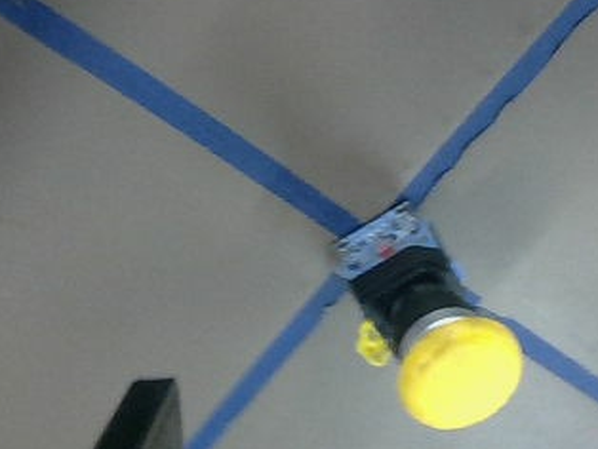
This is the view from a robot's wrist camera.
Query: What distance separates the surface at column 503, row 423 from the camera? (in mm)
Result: 366 millimetres.
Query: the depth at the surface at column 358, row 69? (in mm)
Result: 266 millimetres.
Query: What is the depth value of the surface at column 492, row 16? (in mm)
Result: 263 millimetres.
